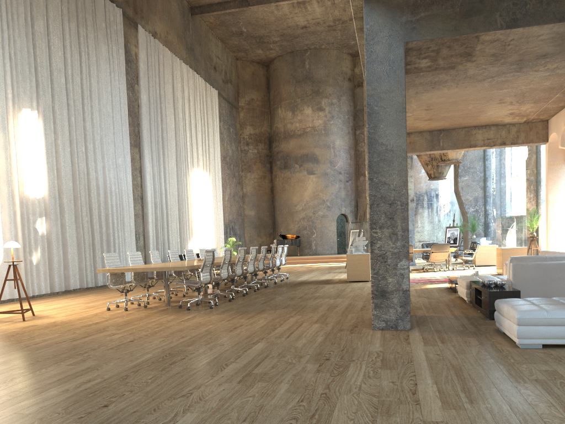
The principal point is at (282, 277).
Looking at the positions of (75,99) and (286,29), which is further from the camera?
(286,29)

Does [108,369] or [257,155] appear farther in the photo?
[257,155]

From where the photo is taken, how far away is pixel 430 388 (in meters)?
3.43

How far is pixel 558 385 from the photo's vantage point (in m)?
3.40

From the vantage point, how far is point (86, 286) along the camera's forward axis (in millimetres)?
13375

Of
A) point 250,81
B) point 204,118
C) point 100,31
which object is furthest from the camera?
point 250,81

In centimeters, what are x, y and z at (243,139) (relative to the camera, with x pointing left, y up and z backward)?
(224, 791, -2789)

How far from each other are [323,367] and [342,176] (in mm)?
24148

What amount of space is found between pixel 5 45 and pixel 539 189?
67.8 feet

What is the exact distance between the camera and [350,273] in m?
12.5

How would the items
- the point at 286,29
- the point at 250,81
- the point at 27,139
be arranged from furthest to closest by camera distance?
the point at 250,81
the point at 286,29
the point at 27,139

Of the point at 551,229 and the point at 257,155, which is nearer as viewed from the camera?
the point at 551,229

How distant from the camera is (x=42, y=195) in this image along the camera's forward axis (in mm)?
11675

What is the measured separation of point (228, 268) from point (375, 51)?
5190mm

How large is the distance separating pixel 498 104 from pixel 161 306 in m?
8.19

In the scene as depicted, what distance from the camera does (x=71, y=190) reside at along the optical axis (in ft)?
41.9

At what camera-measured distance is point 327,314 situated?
7152 millimetres

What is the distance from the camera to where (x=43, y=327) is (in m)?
6.98

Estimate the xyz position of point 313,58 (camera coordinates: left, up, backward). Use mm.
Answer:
(-1668, 11909, -26407)

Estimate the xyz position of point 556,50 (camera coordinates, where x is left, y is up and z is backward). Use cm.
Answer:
(-331, 274, -586)

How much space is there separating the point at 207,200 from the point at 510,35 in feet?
59.0

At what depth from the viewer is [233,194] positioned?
86.7ft

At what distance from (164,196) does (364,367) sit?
15.3 metres
